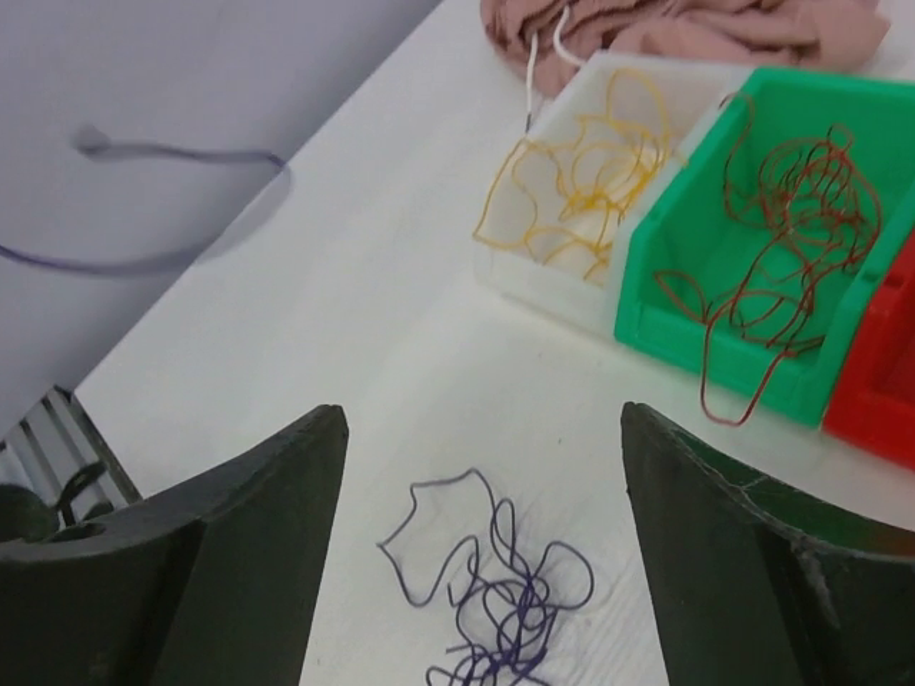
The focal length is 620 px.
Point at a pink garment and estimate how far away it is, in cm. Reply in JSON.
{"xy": [824, 35], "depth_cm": 41.0}
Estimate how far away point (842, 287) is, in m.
0.35
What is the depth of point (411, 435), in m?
0.43
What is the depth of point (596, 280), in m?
0.43
